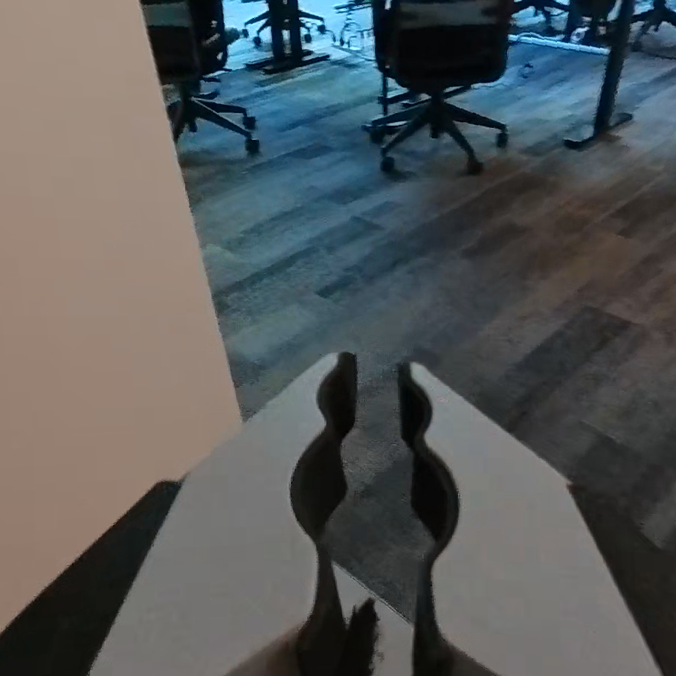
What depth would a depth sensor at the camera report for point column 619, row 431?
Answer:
4.6 feet
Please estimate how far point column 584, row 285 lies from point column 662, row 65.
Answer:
10.0 feet
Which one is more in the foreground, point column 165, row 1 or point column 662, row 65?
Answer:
Point column 165, row 1
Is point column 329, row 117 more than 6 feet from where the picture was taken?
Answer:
Yes
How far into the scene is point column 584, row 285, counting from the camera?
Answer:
6.4 feet
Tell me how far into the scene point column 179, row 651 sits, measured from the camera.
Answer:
0.2 feet
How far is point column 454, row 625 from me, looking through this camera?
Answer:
0.2 feet
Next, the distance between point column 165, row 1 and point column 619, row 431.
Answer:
8.2 feet
